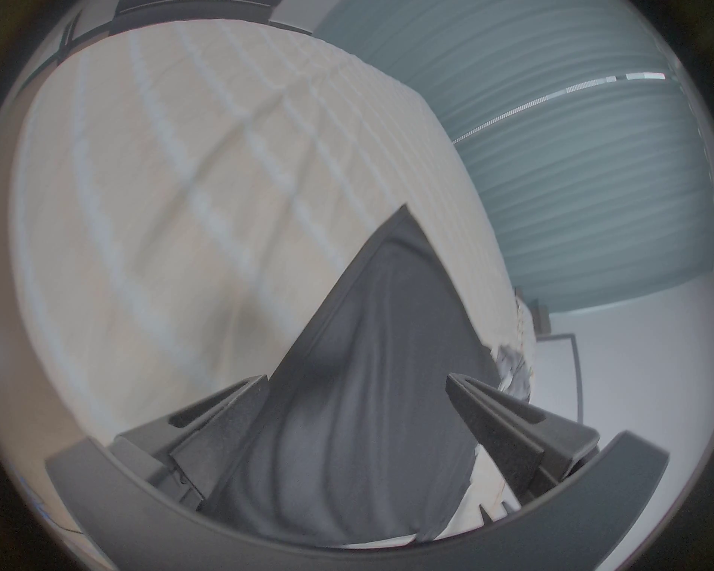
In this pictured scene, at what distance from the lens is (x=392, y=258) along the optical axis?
23.2 centimetres

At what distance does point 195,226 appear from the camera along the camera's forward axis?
10.9 centimetres

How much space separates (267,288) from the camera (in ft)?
0.461

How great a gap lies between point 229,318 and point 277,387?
0.061 meters

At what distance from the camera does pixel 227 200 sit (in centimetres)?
12.6

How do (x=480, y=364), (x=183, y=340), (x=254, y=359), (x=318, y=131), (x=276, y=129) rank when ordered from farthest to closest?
1. (x=480, y=364)
2. (x=318, y=131)
3. (x=276, y=129)
4. (x=254, y=359)
5. (x=183, y=340)

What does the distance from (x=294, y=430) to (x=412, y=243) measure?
25.6 cm

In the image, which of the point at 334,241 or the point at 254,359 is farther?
the point at 334,241

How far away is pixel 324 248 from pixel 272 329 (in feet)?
0.291

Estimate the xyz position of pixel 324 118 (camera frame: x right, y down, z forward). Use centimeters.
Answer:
(-4.5, -23.0, 21.4)

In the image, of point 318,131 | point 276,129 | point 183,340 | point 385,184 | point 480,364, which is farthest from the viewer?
point 480,364

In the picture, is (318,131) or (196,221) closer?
(196,221)

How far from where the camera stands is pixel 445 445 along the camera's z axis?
25.6cm

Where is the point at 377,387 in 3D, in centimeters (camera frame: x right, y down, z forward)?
(2.0, 10.1, 17.9)

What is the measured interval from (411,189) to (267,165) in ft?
0.866

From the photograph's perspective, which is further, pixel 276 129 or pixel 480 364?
pixel 480 364

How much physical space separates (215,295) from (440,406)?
31.8 cm

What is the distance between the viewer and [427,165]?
0.434m

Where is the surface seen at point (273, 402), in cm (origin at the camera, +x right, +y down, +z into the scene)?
(-6.0, 8.5, 12.1)

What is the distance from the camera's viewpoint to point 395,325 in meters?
0.211

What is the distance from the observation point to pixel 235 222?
0.130 meters

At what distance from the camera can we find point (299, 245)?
0.165 metres

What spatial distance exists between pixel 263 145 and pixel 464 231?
544mm
